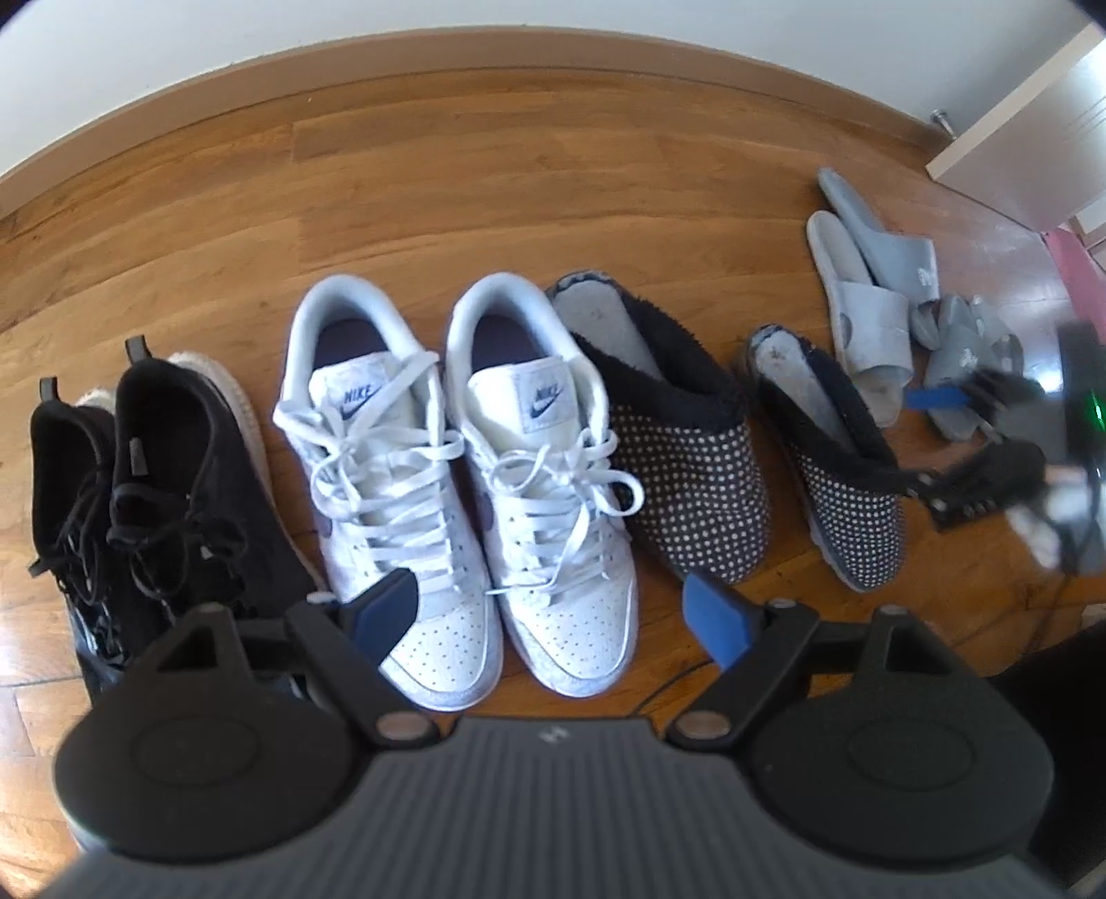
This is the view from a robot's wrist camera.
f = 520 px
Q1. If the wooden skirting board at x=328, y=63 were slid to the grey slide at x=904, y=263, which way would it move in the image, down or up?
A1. down

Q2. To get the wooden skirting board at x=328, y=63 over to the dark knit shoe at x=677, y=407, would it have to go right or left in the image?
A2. right

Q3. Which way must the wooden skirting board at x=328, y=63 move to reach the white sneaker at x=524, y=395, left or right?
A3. right

